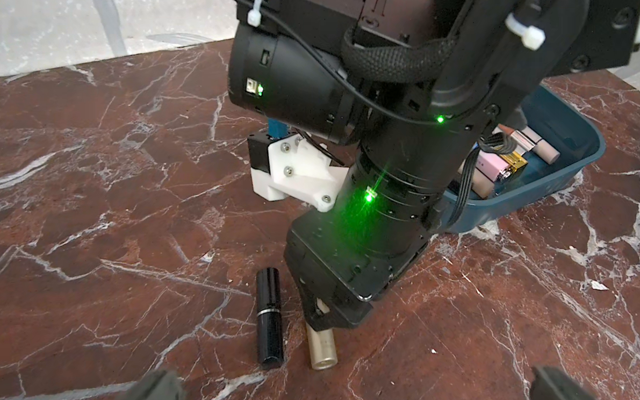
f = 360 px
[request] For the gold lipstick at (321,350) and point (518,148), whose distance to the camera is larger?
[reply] Point (518,148)
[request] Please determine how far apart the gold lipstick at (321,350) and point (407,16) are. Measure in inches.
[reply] 9.2 in
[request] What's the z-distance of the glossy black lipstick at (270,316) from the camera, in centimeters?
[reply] 30.2 cm
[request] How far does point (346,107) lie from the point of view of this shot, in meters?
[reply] 0.164 m
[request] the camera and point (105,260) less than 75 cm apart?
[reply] Yes
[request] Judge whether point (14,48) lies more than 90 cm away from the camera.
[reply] No
